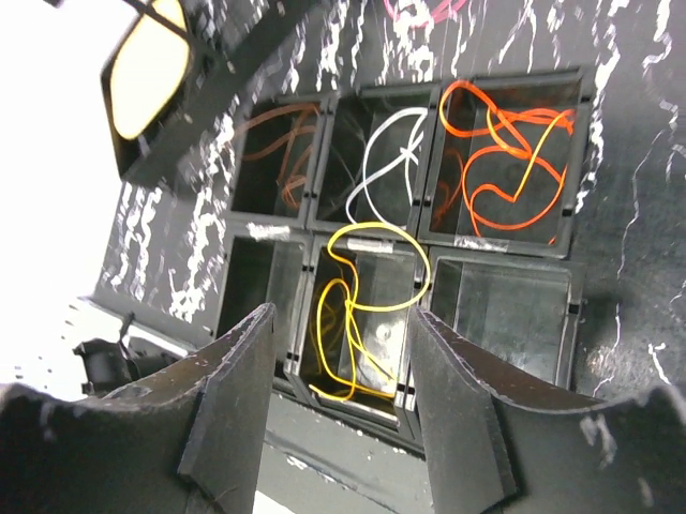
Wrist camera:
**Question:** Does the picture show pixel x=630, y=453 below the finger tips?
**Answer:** Yes.

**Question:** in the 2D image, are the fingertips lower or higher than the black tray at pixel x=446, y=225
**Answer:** The fingertips are lower in the 2D image.

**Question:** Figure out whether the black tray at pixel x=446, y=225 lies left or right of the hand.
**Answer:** To center on the black tray at pixel x=446, y=225, the arm must translate right.

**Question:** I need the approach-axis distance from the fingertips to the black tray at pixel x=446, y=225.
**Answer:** The forward distance from the fingertips along the tool axis to the black tray at pixel x=446, y=225 is 0.205 m.

